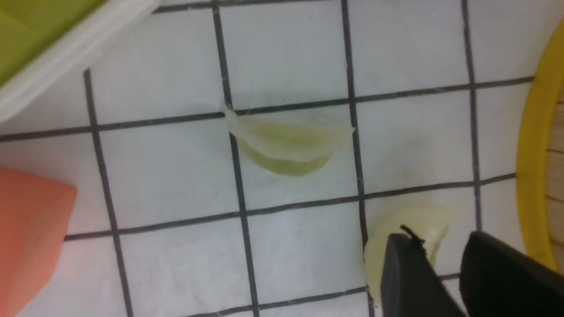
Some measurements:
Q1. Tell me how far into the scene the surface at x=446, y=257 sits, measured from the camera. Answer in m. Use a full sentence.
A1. The camera is separated from the surface at x=446, y=257 by 0.190 meters.

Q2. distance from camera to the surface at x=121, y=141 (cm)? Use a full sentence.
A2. Measured from the camera, the surface at x=121, y=141 is 16.2 centimeters away.

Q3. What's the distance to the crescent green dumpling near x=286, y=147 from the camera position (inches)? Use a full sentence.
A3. In camera coordinates, the crescent green dumpling near x=286, y=147 has a depth of 6.6 inches.

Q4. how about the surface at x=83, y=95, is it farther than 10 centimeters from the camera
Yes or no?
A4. Yes.

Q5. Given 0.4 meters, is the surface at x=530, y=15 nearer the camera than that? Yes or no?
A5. Yes.

